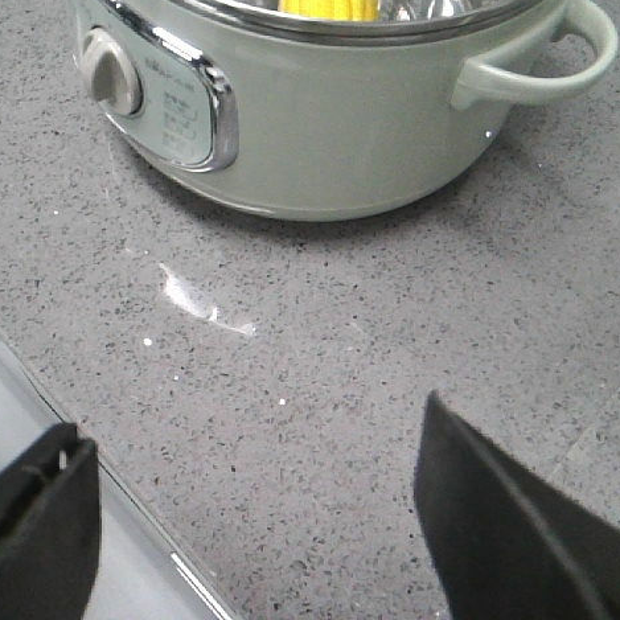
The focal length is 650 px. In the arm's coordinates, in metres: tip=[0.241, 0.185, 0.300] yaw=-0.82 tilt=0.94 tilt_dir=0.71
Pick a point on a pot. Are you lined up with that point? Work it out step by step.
Pot: at (286, 116)
Where the gripper would land, going straight down: (234, 608)
Gap right in the image ≈ 0.020 m
Gap up in the image ≈ 0.173 m
Image right, in the arm's axes = (cos(yaw), sin(yaw)) = (cos(-0.82), sin(-0.82)) = (0.682, -0.731)
Image up, in the arm's axes = (-sin(yaw), cos(yaw)) = (0.731, 0.682)
Move = gap right × image right + gap up × image up = 0.020 × (0.682, -0.731) + 0.173 × (0.731, 0.682) = (0.140, 0.103) m
Goal = tip + move = (0.241, 0.185) + (0.140, 0.103) = (0.381, 0.288) m
Distance to move = √(0.140² + 0.103²) = 0.174 m
Lined up (within 0.02 m)? 0.174 ≥ 0.02, so no
